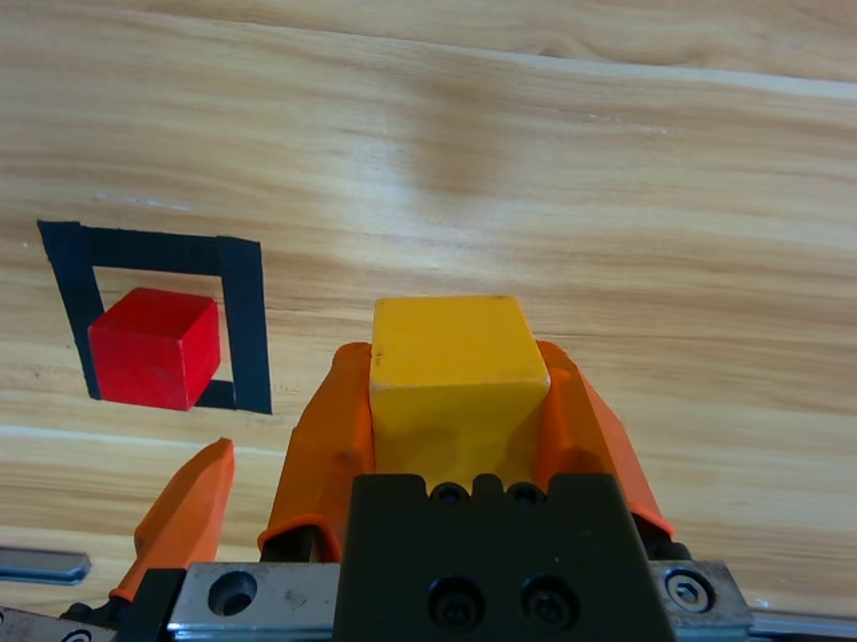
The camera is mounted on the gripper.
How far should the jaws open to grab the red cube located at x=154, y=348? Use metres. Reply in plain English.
The real width of the red cube located at x=154, y=348 is roughly 0.059 m.
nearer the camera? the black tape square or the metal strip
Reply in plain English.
Of the black tape square and the metal strip, the lower depth value goes to the black tape square.
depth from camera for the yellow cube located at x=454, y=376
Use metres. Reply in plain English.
The yellow cube located at x=454, y=376 is at a depth of 0.116 m.
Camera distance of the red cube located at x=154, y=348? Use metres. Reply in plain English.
Relative to the camera, the red cube located at x=154, y=348 sits at a depth of 0.222 m.
